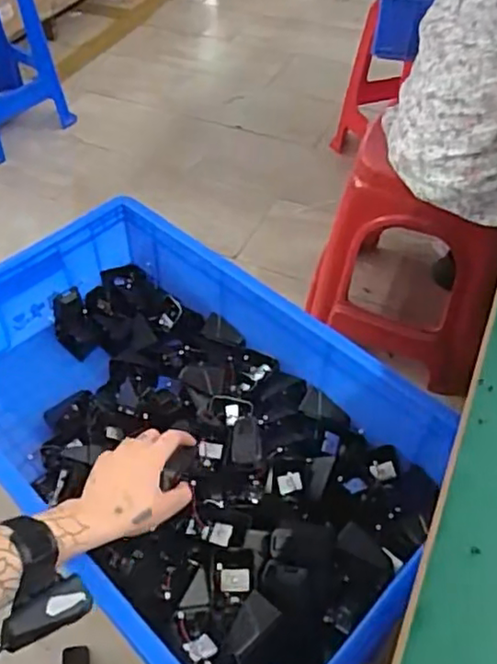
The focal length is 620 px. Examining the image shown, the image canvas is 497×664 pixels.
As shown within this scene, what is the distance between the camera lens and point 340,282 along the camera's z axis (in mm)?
1345

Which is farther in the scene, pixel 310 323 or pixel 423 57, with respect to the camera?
pixel 423 57

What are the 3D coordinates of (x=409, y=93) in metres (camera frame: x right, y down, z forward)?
(0.277, -0.414, 1.079)

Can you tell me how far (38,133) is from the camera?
200.8cm

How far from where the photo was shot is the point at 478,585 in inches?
15.59

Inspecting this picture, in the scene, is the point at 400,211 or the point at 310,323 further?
the point at 400,211

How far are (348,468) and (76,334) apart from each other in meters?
0.435

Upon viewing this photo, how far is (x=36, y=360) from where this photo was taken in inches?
35.70

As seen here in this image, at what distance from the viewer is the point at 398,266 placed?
168.1 centimetres

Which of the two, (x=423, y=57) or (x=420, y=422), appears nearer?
(x=420, y=422)

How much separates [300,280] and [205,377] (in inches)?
35.46

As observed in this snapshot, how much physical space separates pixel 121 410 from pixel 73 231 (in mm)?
284

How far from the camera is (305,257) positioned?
1.710 m

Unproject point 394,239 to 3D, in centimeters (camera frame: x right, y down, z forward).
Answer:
(39.2, -25.1, 169.5)

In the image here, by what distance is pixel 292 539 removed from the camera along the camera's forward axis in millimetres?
660

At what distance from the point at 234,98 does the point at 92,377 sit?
1542 mm

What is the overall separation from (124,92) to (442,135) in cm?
154.8

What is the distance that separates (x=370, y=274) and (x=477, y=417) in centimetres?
117.8

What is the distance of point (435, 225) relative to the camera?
3.803ft

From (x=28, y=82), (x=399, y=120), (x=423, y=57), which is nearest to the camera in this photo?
(x=423, y=57)

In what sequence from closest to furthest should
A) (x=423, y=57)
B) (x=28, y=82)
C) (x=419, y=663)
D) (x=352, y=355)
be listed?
(x=419, y=663), (x=352, y=355), (x=423, y=57), (x=28, y=82)

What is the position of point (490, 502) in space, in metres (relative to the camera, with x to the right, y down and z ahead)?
(0.161, 0.113, 0.431)

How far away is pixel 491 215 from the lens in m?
1.041
